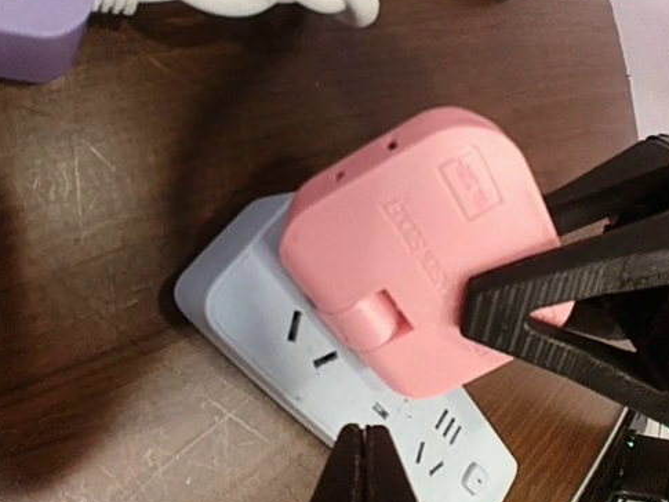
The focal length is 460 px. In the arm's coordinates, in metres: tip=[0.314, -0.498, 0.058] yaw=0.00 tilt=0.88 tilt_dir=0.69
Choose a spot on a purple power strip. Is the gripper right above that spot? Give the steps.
Purple power strip: pixel (8, 31)
Spot straight below the gripper: (304, 416)
Gap right in the picture ~ -0.073 m
Gap up in the picture ~ 0.082 m
Picture right, in the arm's axes = (cos(yaw), sin(yaw)) = (cos(0.00), sin(0.00)) = (1.000, 0.000)
Picture up, in the arm's axes = (-sin(yaw), cos(yaw)) = (0.000, 1.000)
Move = gap right * picture right + gap up * picture up = -0.073 * (1.000, 0.000) + 0.082 * (0.000, 1.000) = (-0.073, 0.082) m
Goal = tip + move = (0.314, -0.498) + (-0.073, 0.082) = (0.241, -0.416) m
Distance to move = sqrt((-0.073)**2 + 0.082**2) = 0.110 m
Lined up (within 0.02 m)? 0.110 >= 0.02, so no
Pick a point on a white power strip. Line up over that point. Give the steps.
White power strip: pixel (235, 293)
Spot straight below the gripper: (304, 416)
Gap right in the picture ~ -0.020 m
Gap up in the picture ~ 0.034 m
Picture right, in the arm's axes = (cos(yaw), sin(yaw)) = (cos(0.00), sin(0.00)) = (1.000, 0.000)
Picture up, in the arm's axes = (-sin(yaw), cos(yaw)) = (0.000, 1.000)
Move = gap right * picture right + gap up * picture up = -0.020 * (1.000, 0.000) + 0.034 * (0.000, 1.000) = (-0.020, 0.034) m
Goal = tip + move = (0.314, -0.498) + (-0.020, 0.034) = (0.294, -0.464) m
Distance to move = sqrt((-0.020)**2 + 0.034**2) = 0.039 m
Already lined up (within 0.02 m)? 0.039 >= 0.02, so no
